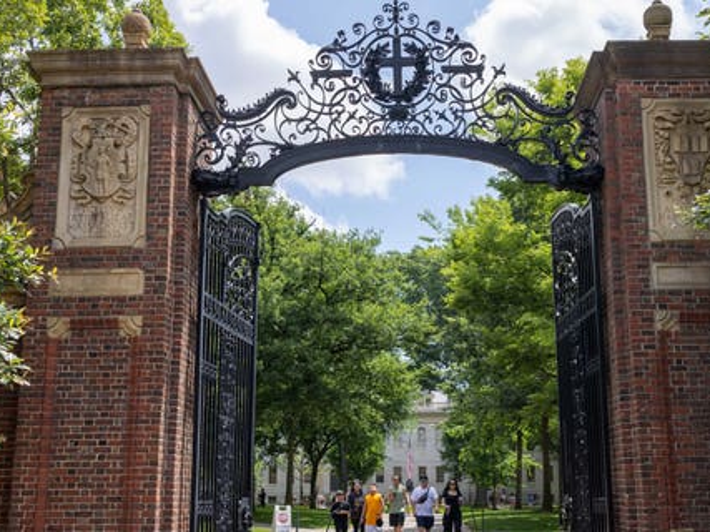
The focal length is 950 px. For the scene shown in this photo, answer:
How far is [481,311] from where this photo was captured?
22.1 m

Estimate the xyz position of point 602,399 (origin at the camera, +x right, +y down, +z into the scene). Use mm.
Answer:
(2378, 1286, 9041)

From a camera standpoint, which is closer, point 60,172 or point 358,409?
point 60,172

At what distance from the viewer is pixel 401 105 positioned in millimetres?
9668

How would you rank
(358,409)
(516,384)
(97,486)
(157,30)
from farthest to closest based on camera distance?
(358,409) > (516,384) > (157,30) > (97,486)

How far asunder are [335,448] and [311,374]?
19.9 meters

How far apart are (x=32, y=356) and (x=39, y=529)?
1556 millimetres

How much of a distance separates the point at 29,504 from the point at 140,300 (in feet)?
6.73

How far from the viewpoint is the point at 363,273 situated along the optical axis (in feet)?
95.8

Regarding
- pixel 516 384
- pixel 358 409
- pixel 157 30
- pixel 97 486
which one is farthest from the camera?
pixel 358 409

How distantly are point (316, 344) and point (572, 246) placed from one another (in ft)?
56.8

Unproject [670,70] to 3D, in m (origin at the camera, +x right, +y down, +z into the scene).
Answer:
(3.05, -1.88, 9.05)

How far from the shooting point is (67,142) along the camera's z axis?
9.38m

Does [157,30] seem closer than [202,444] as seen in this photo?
No

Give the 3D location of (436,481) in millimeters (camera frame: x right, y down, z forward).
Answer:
(6655, 17578, 77514)

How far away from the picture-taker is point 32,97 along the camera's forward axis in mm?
16942

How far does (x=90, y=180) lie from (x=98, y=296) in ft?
3.78

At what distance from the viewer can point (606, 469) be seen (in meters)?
8.92

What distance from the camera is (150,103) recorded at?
9337mm

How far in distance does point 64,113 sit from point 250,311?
290 cm

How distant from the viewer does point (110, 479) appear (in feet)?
28.3

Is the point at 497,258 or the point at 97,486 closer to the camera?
the point at 97,486

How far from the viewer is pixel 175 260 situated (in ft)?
30.2
